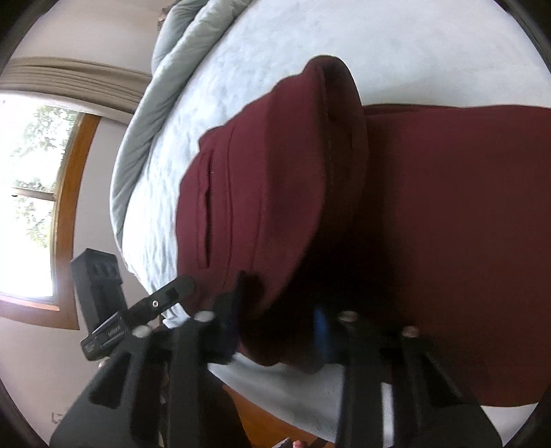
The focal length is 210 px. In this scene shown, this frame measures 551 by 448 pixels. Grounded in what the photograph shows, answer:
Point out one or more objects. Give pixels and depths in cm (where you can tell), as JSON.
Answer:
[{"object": "pants", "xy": [430, 214], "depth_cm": 10.2}, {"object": "window", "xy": [31, 193]}, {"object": "rumpled grey duvet", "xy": [179, 52]}]

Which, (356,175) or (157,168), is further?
(157,168)

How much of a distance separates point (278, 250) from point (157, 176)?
51.4cm

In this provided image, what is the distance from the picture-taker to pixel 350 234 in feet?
0.438

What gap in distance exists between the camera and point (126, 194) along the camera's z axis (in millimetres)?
643

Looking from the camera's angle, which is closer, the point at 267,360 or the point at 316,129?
the point at 316,129

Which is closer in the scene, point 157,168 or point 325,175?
point 325,175

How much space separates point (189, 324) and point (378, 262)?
0.112m

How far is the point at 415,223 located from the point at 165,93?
753 millimetres

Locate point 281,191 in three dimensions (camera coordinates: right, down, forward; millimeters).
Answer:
(2, -16, 96)

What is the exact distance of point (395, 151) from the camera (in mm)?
119

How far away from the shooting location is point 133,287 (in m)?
1.102

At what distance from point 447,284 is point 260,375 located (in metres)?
0.194

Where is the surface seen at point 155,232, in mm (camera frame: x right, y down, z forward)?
(-270, 14, 420)

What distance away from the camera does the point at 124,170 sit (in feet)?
1.947

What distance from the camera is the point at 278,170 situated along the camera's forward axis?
0.096m

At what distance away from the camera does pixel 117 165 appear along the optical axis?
57.2cm

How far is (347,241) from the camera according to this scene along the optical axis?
0.135 m
